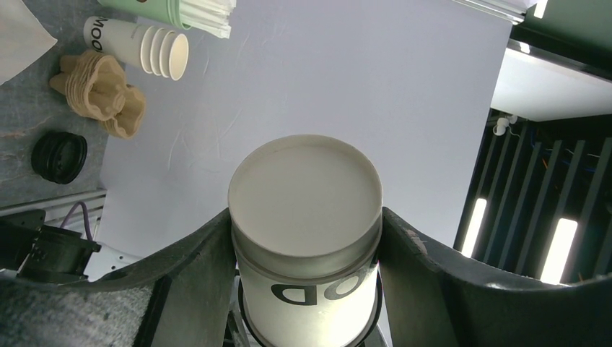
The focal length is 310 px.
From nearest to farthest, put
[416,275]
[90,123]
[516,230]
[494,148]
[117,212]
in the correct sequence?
1. [416,275]
2. [90,123]
3. [117,212]
4. [516,230]
5. [494,148]

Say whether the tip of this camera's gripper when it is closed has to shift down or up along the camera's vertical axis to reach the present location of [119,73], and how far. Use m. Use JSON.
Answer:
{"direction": "up", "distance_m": 0.206}

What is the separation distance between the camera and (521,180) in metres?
2.137

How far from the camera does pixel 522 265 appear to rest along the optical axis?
1.931 meters

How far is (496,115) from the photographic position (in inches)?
88.63

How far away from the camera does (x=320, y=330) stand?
142mm

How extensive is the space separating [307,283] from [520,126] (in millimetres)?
2598

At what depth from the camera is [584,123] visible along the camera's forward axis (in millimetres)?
1785

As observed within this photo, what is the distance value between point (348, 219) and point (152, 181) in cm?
78.6

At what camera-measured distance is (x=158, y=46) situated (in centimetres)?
55.6

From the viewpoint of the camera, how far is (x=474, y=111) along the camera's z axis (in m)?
0.863

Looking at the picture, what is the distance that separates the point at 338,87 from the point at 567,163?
5.925 ft

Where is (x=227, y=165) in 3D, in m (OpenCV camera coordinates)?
(-0.215, -0.022, 0.803)

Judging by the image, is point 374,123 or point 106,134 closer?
point 106,134

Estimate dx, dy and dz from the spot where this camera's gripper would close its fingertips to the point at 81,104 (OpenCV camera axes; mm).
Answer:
(-376, -134, 358)

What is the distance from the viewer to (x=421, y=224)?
0.870m

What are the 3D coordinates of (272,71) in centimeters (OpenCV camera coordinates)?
(-9.9, -26.3, 79.7)

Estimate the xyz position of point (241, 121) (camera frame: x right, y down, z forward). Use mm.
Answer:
(-178, -135, 798)

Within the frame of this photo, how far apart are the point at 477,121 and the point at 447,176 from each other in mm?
177

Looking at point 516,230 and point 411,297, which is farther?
point 516,230

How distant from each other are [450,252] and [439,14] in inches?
36.33

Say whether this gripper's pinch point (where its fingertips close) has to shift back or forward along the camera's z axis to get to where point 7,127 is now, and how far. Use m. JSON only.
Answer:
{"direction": "forward", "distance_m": 0.307}

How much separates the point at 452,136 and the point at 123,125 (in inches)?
32.23

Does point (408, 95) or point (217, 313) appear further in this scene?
point (408, 95)

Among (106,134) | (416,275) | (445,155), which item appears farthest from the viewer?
(445,155)

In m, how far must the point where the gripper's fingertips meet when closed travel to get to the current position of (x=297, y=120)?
0.684

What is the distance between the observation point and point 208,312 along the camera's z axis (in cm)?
9.9
